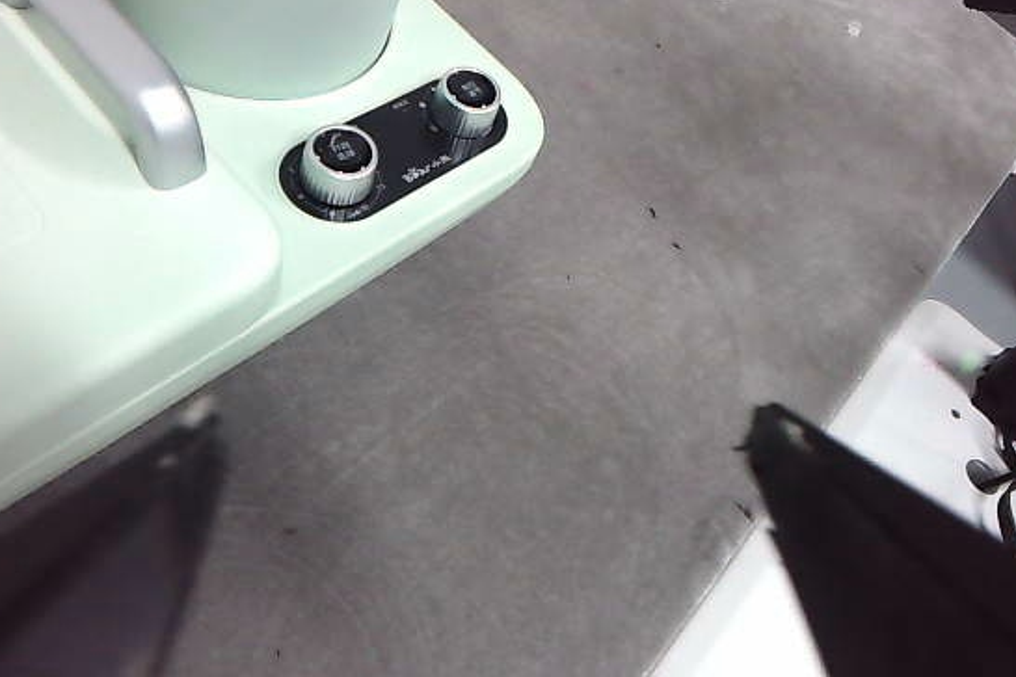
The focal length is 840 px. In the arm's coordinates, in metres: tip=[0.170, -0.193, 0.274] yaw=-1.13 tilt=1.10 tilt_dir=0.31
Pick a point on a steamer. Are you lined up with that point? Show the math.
Steamer: at (244, 8)
Going straight down, the gripper lands: below the picture
Offset right in the picture ≈ -0.078 m
Offset up in the picture ≈ 0.250 m
Picture right, in the arm's axes = (cos(yaw), sin(yaw)) = (cos(-1.13), sin(-1.13)) = (0.427, -0.904)
Picture up, in the arm's axes = (-sin(yaw), cos(yaw)) = (0.904, 0.427)
Move = offset right × picture right + offset up × picture up = -0.078 × (0.427, -0.904) + 0.250 × (0.904, 0.427) = (0.193, 0.177) m
Target = tip + move = (0.170, -0.193) + (0.193, 0.177) = (0.363, -0.016) m
Distance to move = √(0.193² + 0.177²) = 0.262 m
Lined up (within 0.02 m)? 0.262 ≥ 0.02, so no
